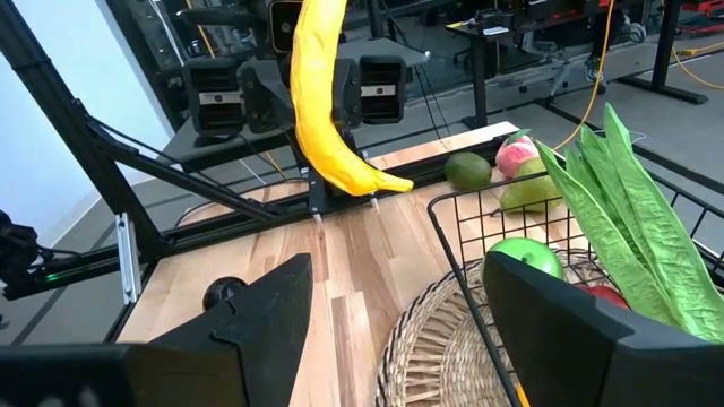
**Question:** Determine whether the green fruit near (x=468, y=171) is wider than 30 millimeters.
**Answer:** yep

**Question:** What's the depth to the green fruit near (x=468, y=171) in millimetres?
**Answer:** about 609 millimeters

